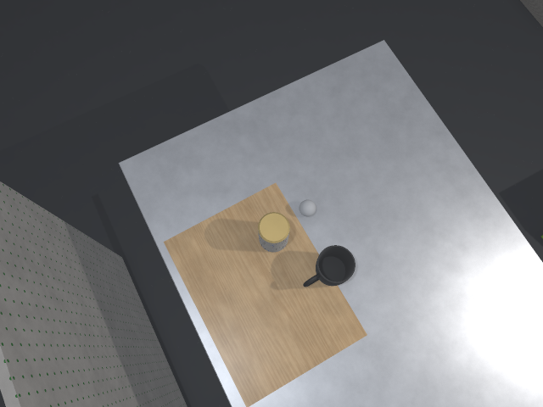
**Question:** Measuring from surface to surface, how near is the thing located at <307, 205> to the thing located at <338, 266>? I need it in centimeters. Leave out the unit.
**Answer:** 10.2

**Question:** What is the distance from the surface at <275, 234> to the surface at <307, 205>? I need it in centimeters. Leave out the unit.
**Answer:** 13.9

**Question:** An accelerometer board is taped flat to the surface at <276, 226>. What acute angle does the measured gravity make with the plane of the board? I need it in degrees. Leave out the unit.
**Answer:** 90

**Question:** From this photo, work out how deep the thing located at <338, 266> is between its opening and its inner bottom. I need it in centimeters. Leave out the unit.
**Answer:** 8.9

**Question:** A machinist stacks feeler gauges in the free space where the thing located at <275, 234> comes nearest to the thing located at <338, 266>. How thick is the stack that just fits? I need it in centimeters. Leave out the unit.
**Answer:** 8.3

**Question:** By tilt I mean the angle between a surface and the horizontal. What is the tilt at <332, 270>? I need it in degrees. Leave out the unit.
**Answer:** 0

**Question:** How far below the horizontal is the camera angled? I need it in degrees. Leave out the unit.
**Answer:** 72

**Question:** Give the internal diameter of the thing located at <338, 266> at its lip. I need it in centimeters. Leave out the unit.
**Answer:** 8.1

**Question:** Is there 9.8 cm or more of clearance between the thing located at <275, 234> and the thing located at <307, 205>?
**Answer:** nope

